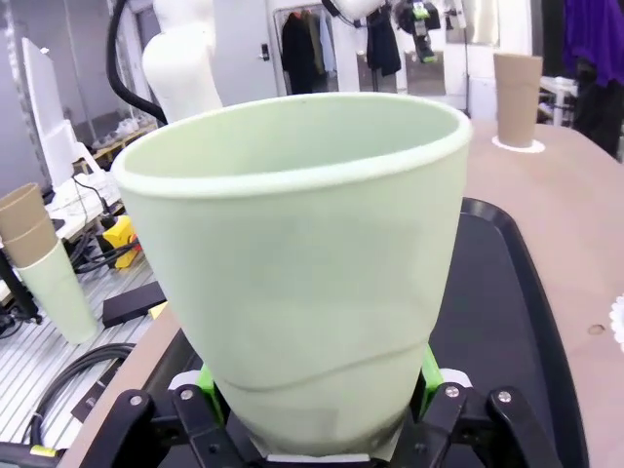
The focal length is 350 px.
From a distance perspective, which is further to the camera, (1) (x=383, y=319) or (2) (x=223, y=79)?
(2) (x=223, y=79)

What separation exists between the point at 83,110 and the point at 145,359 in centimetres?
323.9

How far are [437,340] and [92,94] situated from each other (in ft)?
11.433

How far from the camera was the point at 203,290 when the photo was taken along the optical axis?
0.199ft

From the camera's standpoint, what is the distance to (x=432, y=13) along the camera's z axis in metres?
0.555

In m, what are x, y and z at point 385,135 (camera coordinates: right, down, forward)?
(0.021, -0.032, 0.101)

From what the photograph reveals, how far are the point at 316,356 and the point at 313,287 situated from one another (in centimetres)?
1.9

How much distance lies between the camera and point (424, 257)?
64 mm

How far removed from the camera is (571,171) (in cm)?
42.3

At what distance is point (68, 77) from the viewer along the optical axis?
225.7 cm

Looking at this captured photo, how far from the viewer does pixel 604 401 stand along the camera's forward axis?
0.150m

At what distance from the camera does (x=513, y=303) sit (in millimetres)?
233

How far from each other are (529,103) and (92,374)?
0.779 meters

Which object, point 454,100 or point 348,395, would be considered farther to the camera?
point 454,100

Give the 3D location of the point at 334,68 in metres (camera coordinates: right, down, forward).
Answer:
(0.189, -1.811, 3.383)

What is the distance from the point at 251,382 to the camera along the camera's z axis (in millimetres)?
77

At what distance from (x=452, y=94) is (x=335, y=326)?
12.915ft

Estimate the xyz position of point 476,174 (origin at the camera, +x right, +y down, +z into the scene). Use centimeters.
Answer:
(21.7, -9.3, 44.2)

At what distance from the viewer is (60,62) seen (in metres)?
2.126

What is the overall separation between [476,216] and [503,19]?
3900 millimetres

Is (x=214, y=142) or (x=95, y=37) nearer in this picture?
(x=214, y=142)

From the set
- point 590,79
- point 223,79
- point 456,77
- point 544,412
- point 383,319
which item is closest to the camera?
point 383,319

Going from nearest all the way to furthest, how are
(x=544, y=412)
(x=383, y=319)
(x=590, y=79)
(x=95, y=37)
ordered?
(x=383, y=319)
(x=544, y=412)
(x=590, y=79)
(x=95, y=37)
